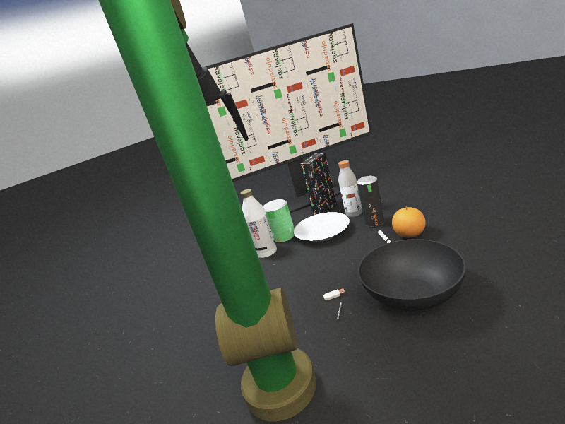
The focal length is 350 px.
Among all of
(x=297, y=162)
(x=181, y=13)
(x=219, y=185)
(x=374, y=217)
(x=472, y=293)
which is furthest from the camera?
(x=297, y=162)

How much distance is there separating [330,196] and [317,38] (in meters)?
0.505

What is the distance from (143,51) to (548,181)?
1.022 meters

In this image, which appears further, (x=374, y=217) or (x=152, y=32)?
(x=374, y=217)

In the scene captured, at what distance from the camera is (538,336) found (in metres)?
0.527

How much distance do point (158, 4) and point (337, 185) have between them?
1024 millimetres

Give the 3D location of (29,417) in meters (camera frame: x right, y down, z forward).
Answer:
(-0.479, 0.390, 0.660)

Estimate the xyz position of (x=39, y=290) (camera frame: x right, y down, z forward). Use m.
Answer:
(-0.823, 0.266, 1.179)

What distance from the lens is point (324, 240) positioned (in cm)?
95.6

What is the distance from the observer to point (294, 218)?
1.150 m

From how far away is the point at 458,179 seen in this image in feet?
3.547

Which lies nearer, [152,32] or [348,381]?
[152,32]

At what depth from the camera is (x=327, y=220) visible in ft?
3.439

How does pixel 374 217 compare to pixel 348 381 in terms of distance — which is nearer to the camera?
pixel 348 381

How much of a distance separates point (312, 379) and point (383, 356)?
0.412 ft

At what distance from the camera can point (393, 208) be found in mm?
1025

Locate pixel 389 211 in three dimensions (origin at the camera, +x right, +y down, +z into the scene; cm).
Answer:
(31.1, -0.1, 101.2)

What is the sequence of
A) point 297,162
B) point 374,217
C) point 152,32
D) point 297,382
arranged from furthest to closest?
point 297,162 > point 374,217 > point 297,382 > point 152,32

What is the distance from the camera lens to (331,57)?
1140 millimetres

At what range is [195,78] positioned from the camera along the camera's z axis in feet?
1.274

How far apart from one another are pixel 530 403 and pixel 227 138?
0.980 metres

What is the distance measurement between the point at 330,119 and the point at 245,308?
893mm

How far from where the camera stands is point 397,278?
72.6cm
